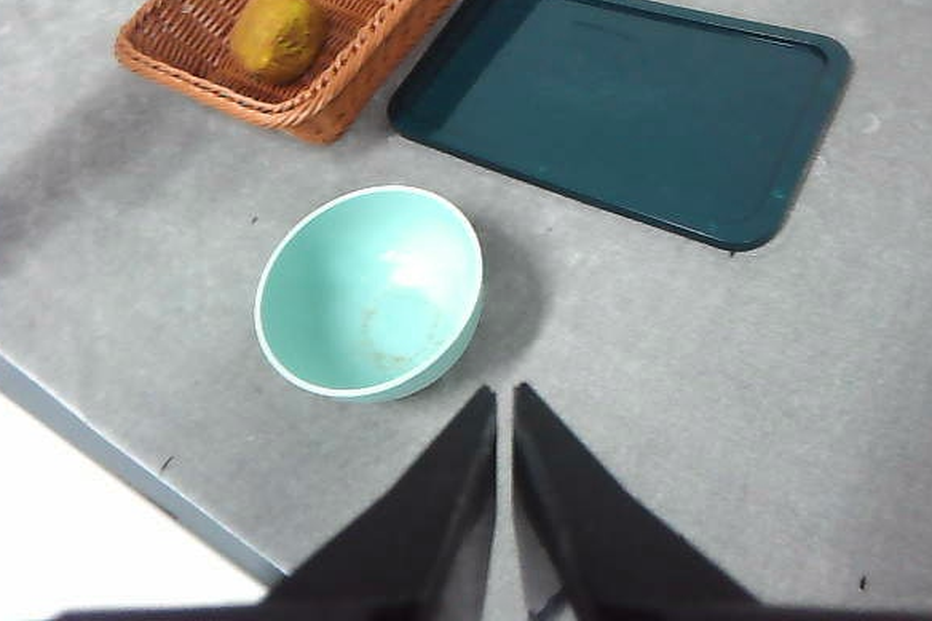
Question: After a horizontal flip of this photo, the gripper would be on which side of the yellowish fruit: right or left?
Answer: left

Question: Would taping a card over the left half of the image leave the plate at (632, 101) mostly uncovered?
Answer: yes

